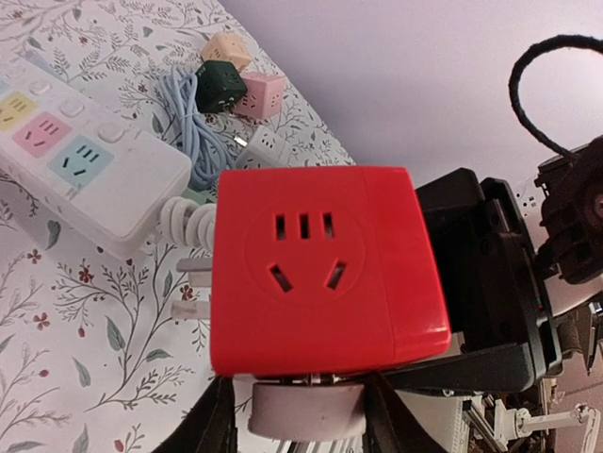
Q1. If the camera were rotated 180 degrees about its viewing axis, would the white power strip appear to the left of the gripper?
A1. no

Q2. If the grey plug is ranked as less distant from the camera than the white power strip, is that ranking correct or wrong?
A2. correct

Q3. True or false: from the camera, it is false that the grey plug is left of the white power strip?
A3. true

Q4. Subtracting the camera distance of the white power strip from that of the grey plug, is the result negative or positive?
A4. negative

Q5. If a printer prints this photo starting from its bottom edge, which of the grey plug or the white power strip gets printed first?
A5. the grey plug

